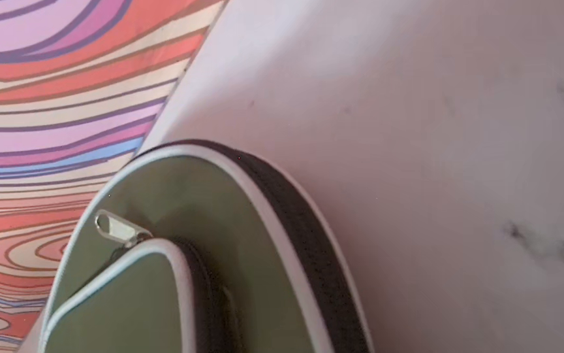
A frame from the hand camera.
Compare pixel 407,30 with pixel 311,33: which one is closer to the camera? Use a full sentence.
Pixel 407,30 and pixel 311,33 differ in depth, and the closer of them is pixel 407,30.
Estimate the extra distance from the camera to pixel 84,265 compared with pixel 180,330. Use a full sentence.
The difference in camera distance, pixel 84,265 minus pixel 180,330, is 2.8 inches.
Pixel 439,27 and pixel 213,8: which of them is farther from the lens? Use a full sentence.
Checking pixel 439,27 against pixel 213,8, the farther from the camera turns out to be pixel 213,8.
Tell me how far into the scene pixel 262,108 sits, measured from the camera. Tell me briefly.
The camera depth at pixel 262,108 is 7.1 inches.
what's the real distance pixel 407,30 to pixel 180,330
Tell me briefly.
distance from pixel 407,30 to pixel 180,330 is roughly 3.9 inches
